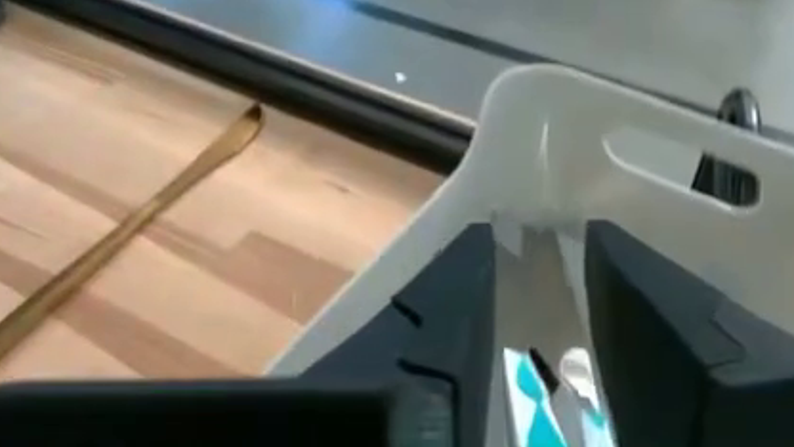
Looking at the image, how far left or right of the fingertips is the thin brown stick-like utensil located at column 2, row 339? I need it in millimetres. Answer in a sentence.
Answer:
The arm's lateral step to align the jaws with the thin brown stick-like utensil located at column 2, row 339 is 190mm left.
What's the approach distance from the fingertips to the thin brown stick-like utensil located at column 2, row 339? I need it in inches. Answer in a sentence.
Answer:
In the gripper's forward direction, the gap from the tips to the thin brown stick-like utensil located at column 2, row 339 measures 3.6in.
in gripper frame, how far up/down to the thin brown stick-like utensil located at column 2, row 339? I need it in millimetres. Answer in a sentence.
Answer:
The up/down offset of the thin brown stick-like utensil located at column 2, row 339 from the tool axis, in the gripper's frame, is 93mm down.
